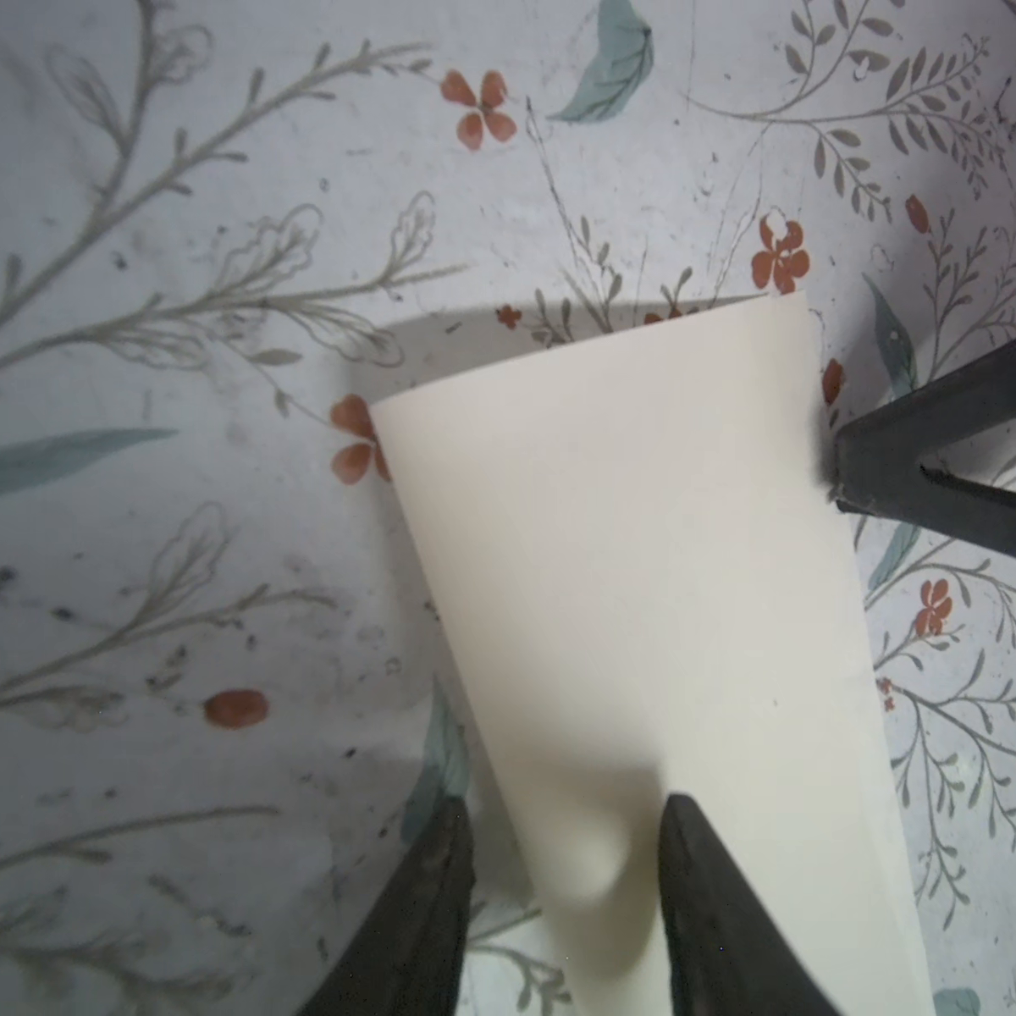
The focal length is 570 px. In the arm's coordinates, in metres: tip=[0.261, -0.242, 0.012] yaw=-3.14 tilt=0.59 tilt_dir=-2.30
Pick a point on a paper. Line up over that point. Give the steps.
Paper: pixel (633, 538)
Spot straight below the gripper: (550, 816)
Gap right in the image ≈ 0.015 m
Gap up in the image ≈ 0.045 m
Image right, in the arm's axes = (cos(yaw), sin(yaw)) = (cos(-3.14), sin(-3.14)) = (-1.000, -0.002)
Image up, in the arm's axes = (-sin(yaw), cos(yaw)) = (0.002, -1.000)
Move = gap right · image right + gap up · image up = 0.015 · (-1.000, -0.002) + 0.045 · (0.002, -1.000) = (-0.015, -0.045) m
Target = tip + move = (0.261, -0.242) + (-0.015, -0.045) = (0.246, -0.287) m
Distance to move = √((-0.015)² + (-0.045)²) = 0.047 m
Lined up already (within 0.02 m)? 0.047 ≥ 0.02, so no
